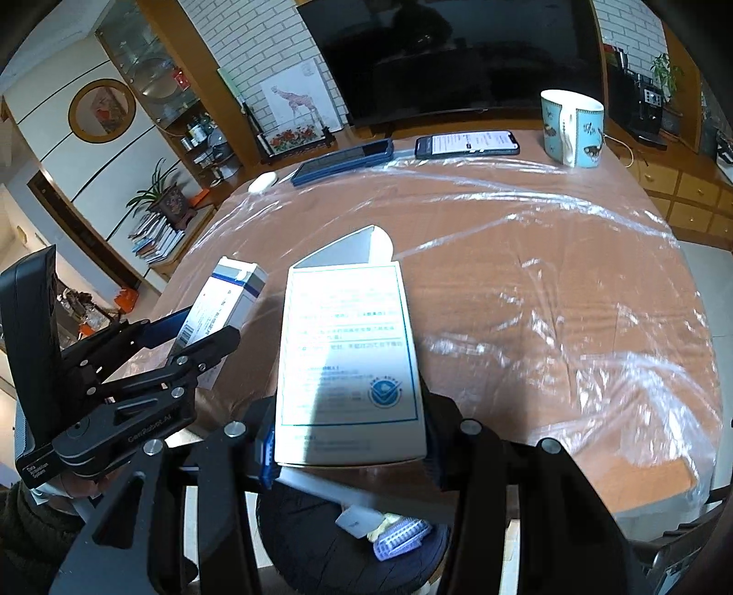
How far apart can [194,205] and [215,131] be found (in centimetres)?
54.3

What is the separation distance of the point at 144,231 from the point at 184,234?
265 mm

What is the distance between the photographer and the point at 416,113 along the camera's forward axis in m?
1.003

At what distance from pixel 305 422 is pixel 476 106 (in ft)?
4.350

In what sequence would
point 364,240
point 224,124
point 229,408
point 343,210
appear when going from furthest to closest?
point 224,124 → point 343,210 → point 229,408 → point 364,240

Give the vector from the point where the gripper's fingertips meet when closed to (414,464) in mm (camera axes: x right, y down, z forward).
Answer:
(35, 56, 16)

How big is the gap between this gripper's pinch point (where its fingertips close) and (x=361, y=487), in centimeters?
7.5

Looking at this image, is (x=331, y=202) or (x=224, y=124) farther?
(x=224, y=124)

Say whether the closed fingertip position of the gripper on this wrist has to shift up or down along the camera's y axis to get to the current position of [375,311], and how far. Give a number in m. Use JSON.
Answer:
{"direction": "up", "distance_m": 0.035}

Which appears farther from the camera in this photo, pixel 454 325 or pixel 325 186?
pixel 325 186

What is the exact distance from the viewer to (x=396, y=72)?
85.4cm

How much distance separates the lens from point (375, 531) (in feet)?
1.115

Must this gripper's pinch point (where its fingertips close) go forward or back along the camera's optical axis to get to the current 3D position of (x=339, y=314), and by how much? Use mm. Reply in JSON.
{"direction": "back", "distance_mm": 30}

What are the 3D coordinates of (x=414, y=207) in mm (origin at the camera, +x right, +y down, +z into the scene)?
(64, -105, 275)

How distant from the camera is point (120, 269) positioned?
7.647 feet

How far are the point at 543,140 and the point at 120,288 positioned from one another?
11.723 feet

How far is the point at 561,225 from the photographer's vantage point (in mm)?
193

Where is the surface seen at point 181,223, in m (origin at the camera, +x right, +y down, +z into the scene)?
(-1.059, -0.524, 1.459)

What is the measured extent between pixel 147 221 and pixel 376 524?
1741 millimetres

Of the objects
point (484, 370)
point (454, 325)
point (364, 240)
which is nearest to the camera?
point (364, 240)

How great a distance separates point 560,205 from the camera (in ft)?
0.672

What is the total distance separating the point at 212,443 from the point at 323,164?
16.10 inches

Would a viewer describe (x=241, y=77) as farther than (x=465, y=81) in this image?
Yes

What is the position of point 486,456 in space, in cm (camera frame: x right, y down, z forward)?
(3.6, 3.9, 6.1)

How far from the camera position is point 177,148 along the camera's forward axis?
1.499 metres

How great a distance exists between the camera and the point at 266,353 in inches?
9.29

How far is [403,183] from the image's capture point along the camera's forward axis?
1.006 ft
